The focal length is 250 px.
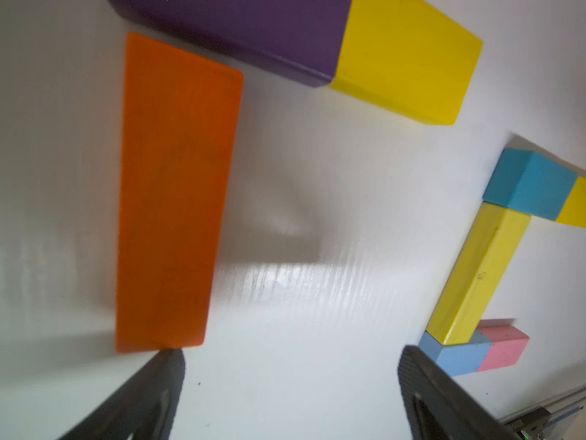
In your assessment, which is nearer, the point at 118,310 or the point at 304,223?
the point at 118,310

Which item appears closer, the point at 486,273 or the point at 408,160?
the point at 408,160

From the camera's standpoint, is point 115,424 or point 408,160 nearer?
point 115,424

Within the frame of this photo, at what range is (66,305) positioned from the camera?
8.3 cm

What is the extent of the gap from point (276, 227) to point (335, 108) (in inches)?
1.96

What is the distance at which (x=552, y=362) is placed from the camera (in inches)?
11.82

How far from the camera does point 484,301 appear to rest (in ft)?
0.529

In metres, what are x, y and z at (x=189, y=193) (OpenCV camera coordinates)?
(-0.031, -0.008, 0.074)

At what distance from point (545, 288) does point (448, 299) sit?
141 mm

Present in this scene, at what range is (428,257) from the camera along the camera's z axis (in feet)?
0.483

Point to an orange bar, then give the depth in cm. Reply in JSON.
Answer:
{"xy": [173, 190], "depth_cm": 7.3}

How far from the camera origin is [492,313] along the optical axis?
0.201 meters

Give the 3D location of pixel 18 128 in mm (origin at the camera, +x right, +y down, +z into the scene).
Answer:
(-73, -23, 65)

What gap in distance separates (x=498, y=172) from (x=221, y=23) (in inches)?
6.21

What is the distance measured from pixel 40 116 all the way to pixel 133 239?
0.038 meters

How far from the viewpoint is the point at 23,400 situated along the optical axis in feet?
0.289

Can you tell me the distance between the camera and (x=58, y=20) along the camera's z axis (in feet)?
0.201

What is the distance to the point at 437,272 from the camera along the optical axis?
15.5cm
